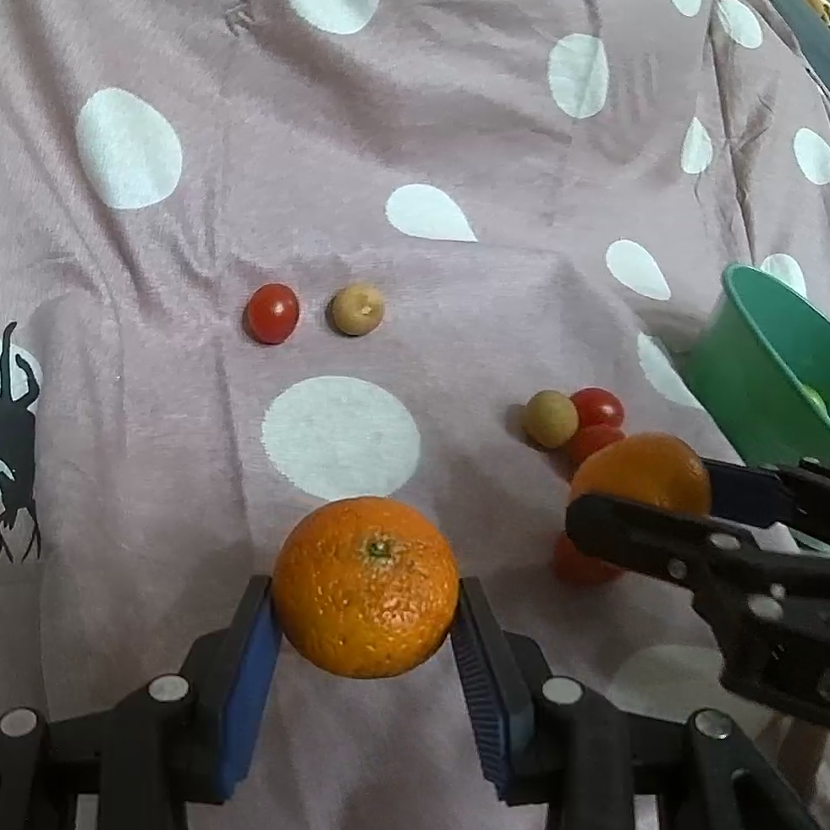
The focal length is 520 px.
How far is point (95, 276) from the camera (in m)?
0.195
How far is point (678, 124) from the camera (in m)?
0.352
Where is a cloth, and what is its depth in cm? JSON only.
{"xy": [39, 157], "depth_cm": 17.9}
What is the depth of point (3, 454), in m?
0.170
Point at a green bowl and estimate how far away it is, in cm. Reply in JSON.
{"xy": [767, 349], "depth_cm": 19.3}
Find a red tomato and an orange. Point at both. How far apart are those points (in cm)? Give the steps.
Red tomato: at (274, 310), depth ~ 23.8 cm
Orange: at (363, 578), depth ~ 9.8 cm
Offset across the image ~ 10.4 cm
Depth offset = 23.8 - 9.8 = 14.0 cm
Total distance = sqrt(offset across the image**2 + depth offset**2) = sqrt(10.4**2 + 14.0**2) = 17.4 cm
